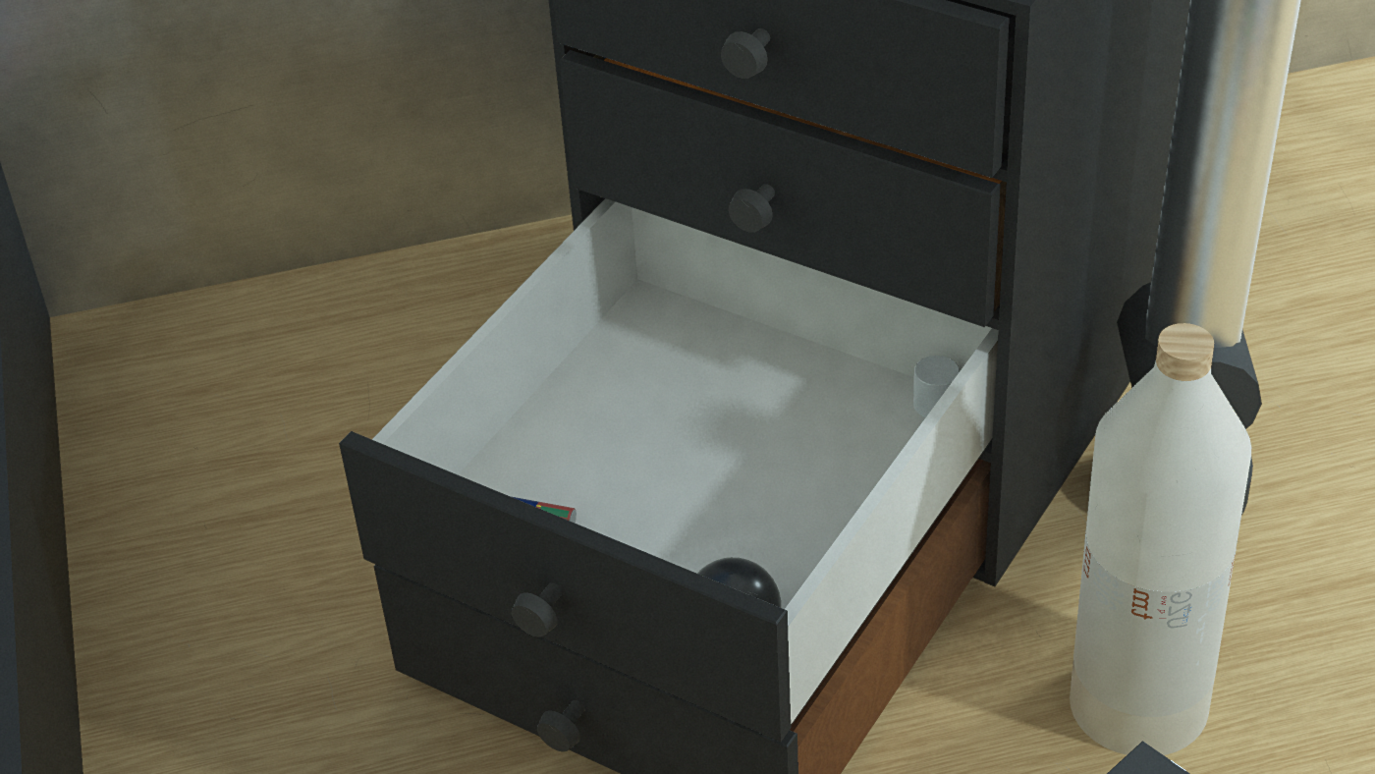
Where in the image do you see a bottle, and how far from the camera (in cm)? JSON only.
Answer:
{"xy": [1159, 552], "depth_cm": 131.5}

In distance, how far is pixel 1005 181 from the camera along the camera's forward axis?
1.322 metres

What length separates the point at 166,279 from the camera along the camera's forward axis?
1.811m

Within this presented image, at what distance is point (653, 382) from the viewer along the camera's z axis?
60.34 inches

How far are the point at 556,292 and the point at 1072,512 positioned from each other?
1.290 feet

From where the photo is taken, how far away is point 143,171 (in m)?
1.739

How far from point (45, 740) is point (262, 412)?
1.357 feet

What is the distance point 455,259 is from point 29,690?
605 mm

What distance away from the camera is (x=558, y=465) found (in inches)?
58.27

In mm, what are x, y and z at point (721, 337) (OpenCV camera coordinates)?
(23, -34, 1562)

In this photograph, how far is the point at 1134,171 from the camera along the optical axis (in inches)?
59.76

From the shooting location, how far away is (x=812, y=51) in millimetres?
1322

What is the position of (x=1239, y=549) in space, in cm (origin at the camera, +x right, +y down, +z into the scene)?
(37.6, 11.1, 156.5)

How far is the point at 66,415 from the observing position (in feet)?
5.652

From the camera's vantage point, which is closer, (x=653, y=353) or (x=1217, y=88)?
(x=1217, y=88)

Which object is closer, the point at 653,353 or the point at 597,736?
the point at 597,736

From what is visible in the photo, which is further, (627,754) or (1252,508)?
(1252,508)

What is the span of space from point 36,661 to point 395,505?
0.776ft
